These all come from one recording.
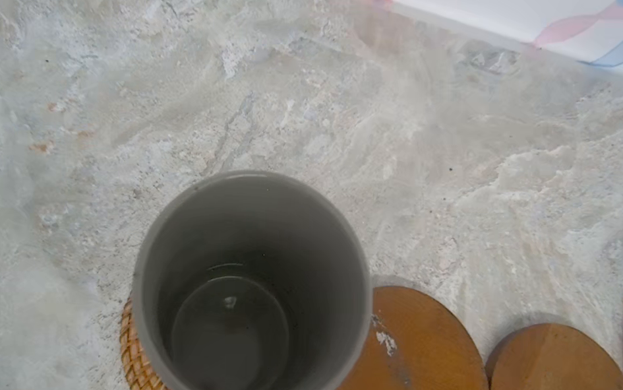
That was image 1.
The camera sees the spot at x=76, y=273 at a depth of 25 cm.
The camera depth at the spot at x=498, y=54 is 41 cm.
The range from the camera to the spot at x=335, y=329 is 17 cm.
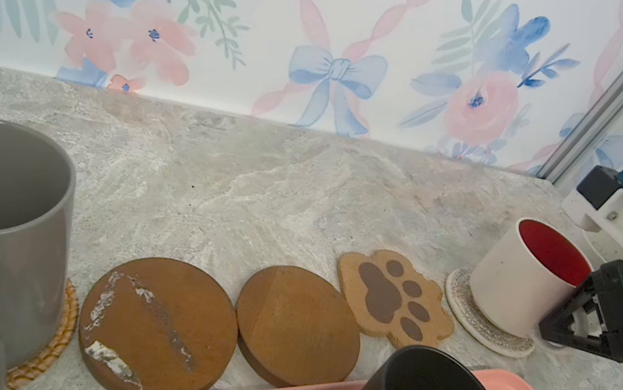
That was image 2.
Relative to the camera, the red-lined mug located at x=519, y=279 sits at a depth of 41 cm.
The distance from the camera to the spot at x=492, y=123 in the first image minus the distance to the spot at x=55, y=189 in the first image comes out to 11 cm.
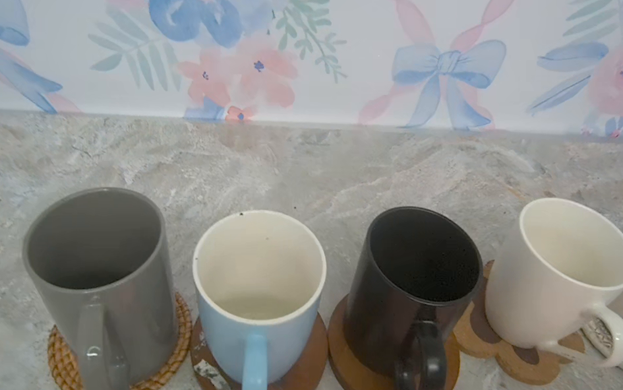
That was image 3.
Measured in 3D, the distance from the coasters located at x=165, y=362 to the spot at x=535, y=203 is 31 cm.
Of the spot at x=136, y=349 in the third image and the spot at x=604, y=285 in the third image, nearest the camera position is the spot at x=136, y=349 in the third image.
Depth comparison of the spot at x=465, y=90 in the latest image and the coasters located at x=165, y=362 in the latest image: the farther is the spot at x=465, y=90 in the latest image.
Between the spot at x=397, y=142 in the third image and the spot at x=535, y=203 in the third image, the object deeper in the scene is the spot at x=397, y=142 in the third image.
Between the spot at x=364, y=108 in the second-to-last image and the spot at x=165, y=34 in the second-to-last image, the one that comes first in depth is the spot at x=165, y=34 in the second-to-last image.
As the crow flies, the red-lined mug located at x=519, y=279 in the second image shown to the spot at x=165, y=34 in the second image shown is 45 cm.
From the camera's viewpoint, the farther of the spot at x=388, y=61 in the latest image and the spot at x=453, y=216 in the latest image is the spot at x=388, y=61 in the latest image.
